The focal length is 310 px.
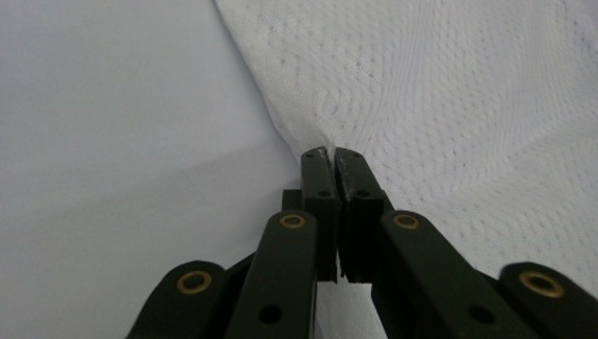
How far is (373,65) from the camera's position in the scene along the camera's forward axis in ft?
0.524

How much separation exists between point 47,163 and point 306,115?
0.300 feet

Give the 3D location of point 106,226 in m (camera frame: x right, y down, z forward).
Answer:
(-0.062, 0.018, 0.098)

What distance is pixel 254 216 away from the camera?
0.113 meters

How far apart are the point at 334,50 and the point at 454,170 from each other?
0.093 metres

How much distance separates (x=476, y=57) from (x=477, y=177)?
8.0cm

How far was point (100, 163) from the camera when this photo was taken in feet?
0.337

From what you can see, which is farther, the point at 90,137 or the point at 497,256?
the point at 497,256

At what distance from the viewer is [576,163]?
204 millimetres

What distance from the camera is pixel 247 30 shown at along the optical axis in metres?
0.127

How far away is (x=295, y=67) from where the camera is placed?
13.5 centimetres

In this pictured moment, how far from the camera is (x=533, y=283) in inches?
2.38

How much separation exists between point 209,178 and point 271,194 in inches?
0.94

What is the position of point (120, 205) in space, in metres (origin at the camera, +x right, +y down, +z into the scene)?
(-0.059, 0.012, 0.101)

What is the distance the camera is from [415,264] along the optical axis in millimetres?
61

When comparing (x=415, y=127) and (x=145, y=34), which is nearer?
(x=145, y=34)

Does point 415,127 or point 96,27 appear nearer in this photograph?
point 96,27

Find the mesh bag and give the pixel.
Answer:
[436, 91]
